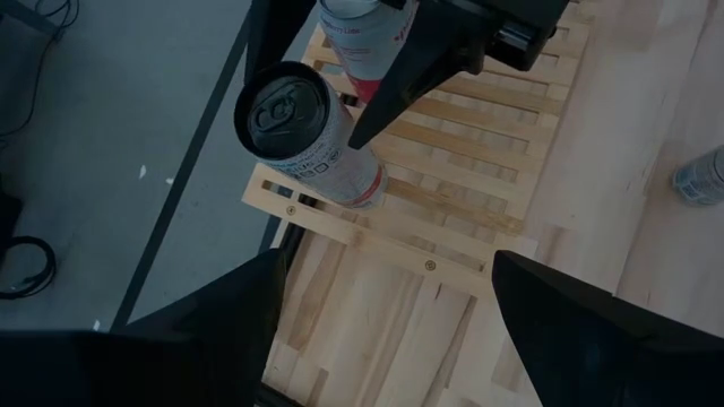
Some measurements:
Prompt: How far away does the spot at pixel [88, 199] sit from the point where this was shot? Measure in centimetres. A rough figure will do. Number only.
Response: 175

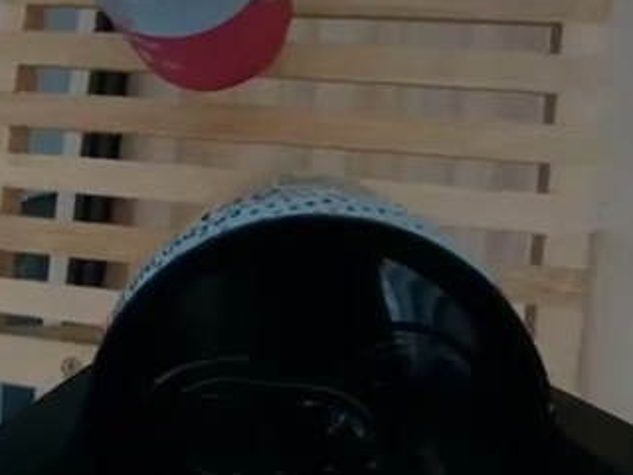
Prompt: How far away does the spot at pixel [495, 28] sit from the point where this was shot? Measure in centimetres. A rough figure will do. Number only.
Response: 26

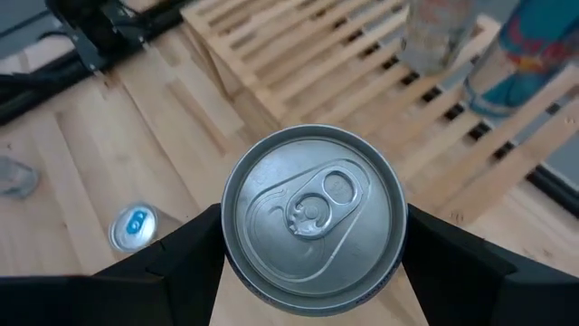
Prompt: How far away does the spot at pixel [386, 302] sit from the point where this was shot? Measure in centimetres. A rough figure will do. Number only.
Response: 35

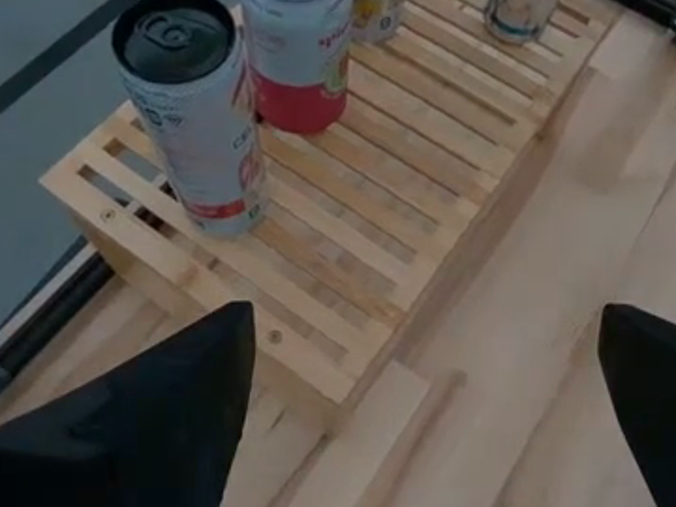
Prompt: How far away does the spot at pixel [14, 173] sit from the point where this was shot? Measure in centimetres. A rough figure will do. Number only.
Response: 157

